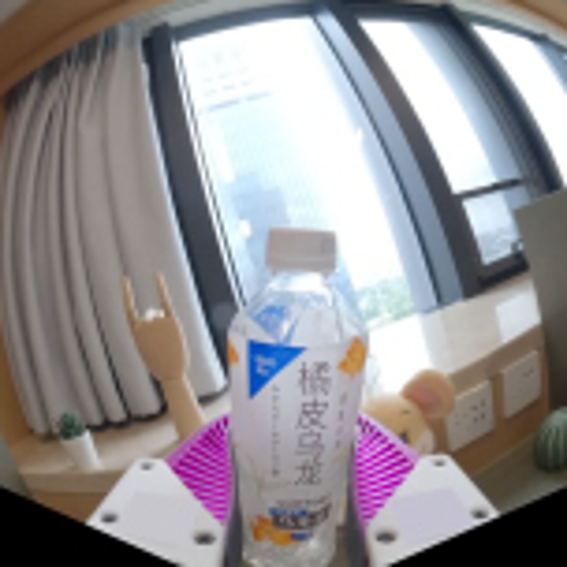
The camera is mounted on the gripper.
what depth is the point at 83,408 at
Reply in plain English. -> Roughly 625 mm from the viewpoint.
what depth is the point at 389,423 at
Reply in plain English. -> Roughly 313 mm from the viewpoint.
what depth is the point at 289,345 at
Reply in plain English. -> Roughly 96 mm from the viewpoint.
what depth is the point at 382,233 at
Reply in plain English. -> Roughly 1093 mm from the viewpoint.
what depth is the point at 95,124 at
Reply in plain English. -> Roughly 770 mm from the viewpoint.
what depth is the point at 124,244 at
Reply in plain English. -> Roughly 724 mm from the viewpoint.
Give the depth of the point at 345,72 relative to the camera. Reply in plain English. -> About 1140 mm from the camera.
